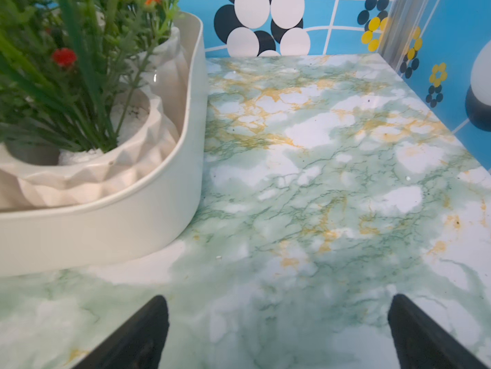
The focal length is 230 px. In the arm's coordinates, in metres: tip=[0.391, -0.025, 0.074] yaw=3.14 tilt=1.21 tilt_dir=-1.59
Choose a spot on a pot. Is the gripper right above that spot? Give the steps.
Pot: at (91, 175)
Going straight down, the gripper lands at: (264, 341)
Gap right in the image ≈ -0.090 m
Gap up in the image ≈ 0.050 m
Image right, in the arm's axes = (cos(yaw), sin(yaw)) = (cos(3.14), sin(3.14)) = (-1.000, 0.002)
Image up, in the arm's axes = (-sin(yaw), cos(yaw)) = (-0.002, -1.000)
Move = gap right * image right + gap up * image up = -0.090 * (-1.000, 0.002) + 0.050 * (-0.002, -1.000) = (0.090, -0.050) m
New position = tip + move = (0.391, -0.025) + (0.090, -0.050) = (0.481, -0.075) m
Length of the move = sqrt(0.090^2 + (-0.050)^2) = 0.103 m
Lined up (within 0.02 m)? 0.103 >= 0.02, so no
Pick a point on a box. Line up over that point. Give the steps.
Box: at (109, 232)
Going straight down, the gripper lands at: (264, 341)
Gap right in the image ≈ -0.088 m
Gap up in the image ≈ 0.037 m
Image right, in the arm's axes = (cos(yaw), sin(yaw)) = (cos(3.14), sin(3.14)) = (-1.000, 0.002)
Image up, in the arm's axes = (-sin(yaw), cos(yaw)) = (-0.002, -1.000)
Move = gap right * image right + gap up * image up = -0.088 * (-1.000, 0.002) + 0.037 * (-0.002, -1.000) = (0.088, -0.037) m
New position = tip + move = (0.391, -0.025) + (0.088, -0.037) = (0.479, -0.062) m
Length of the move = sqrt(0.088^2 + (-0.037)^2) = 0.095 m
Lined up before moving (within 0.02 m)? 0.095 >= 0.02, so no
